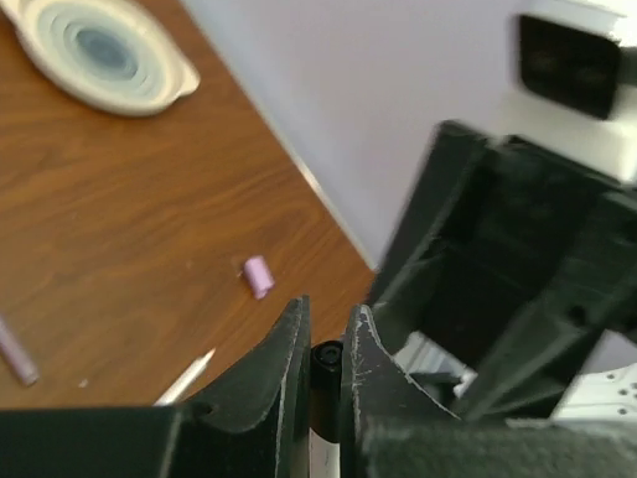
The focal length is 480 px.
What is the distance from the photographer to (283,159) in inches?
29.18

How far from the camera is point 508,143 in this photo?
18.1 centimetres

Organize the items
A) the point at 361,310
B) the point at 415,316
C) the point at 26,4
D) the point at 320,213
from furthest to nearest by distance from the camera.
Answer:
1. the point at 320,213
2. the point at 26,4
3. the point at 415,316
4. the point at 361,310

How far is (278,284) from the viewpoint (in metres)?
0.61

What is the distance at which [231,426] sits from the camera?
62mm

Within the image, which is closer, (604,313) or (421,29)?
(604,313)

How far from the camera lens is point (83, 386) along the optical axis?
0.41 m

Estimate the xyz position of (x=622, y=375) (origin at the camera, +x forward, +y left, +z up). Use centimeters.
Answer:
(43.6, -29.0, -13.1)

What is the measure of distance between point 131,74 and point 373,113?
0.34 m

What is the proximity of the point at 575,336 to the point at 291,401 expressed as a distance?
103 millimetres

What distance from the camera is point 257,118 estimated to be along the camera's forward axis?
29.33 inches

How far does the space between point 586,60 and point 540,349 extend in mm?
96

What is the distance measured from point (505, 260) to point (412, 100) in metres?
0.55

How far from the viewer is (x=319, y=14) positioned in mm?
720

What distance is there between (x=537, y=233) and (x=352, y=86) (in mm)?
603

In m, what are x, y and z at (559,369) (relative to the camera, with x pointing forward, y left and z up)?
(0.168, -0.087, -0.047)

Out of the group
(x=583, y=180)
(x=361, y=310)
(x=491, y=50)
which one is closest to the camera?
(x=361, y=310)

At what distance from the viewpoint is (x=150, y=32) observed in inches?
25.38

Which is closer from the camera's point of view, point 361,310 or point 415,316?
point 361,310

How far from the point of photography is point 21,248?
0.43 meters

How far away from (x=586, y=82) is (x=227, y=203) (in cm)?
50.7

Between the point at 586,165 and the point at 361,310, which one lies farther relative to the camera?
the point at 586,165

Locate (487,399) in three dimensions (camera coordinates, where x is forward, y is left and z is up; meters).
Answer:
(0.145, -0.052, -0.049)
